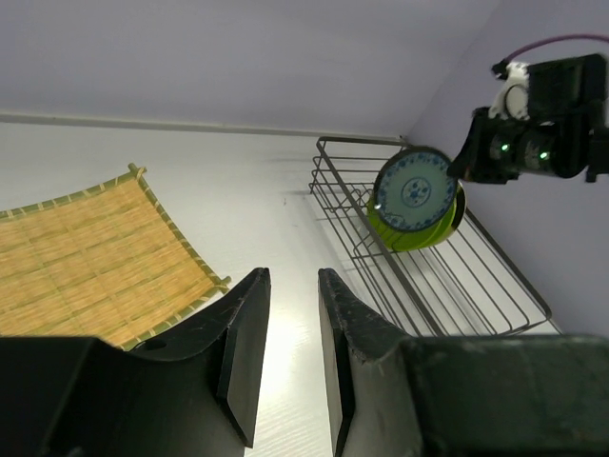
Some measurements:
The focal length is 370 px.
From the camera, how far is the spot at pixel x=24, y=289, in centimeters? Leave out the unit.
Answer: 36.7
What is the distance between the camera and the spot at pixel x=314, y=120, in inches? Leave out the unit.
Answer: 33.7
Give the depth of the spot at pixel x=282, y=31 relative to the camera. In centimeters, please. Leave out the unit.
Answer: 65.5
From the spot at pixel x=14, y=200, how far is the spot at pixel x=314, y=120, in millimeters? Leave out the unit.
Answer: 594
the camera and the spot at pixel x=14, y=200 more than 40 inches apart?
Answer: nope
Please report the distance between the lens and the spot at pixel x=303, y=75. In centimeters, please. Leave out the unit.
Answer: 74.7
